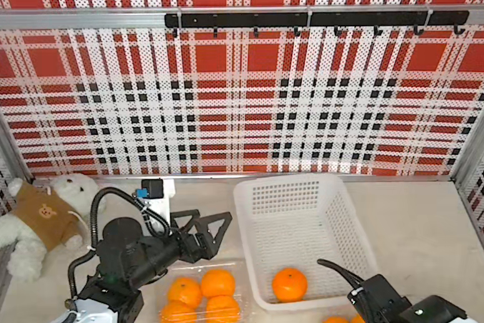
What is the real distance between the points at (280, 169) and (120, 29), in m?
0.558
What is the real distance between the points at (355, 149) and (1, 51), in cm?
88.4
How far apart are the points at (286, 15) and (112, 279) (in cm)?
62.0
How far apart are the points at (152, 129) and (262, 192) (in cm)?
33.2
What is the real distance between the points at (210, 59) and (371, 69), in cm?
36.5
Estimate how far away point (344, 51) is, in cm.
100.2
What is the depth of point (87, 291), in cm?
66.0
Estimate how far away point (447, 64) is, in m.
1.024
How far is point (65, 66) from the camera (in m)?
1.019
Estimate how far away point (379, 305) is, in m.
0.661
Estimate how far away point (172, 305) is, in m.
0.925
